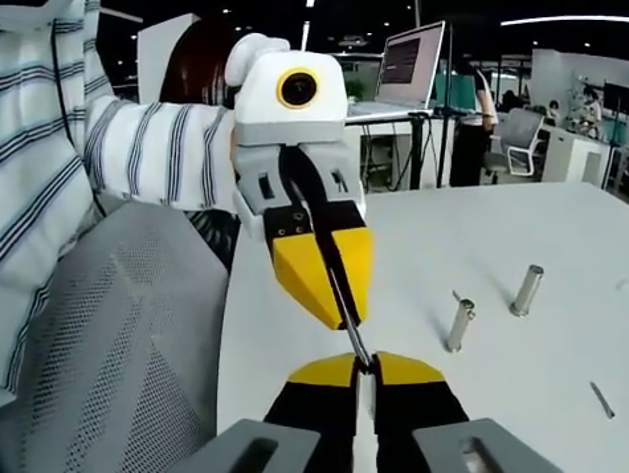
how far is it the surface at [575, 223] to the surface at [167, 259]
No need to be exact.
Straight line: 76 centimetres.
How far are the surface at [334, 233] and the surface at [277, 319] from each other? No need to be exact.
Best guess: 20 centimetres.
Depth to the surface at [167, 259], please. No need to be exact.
I'd say 30 centimetres.
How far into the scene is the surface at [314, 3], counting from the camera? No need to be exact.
Close to 331 centimetres.
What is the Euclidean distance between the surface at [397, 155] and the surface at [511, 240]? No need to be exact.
Straight line: 210 centimetres.
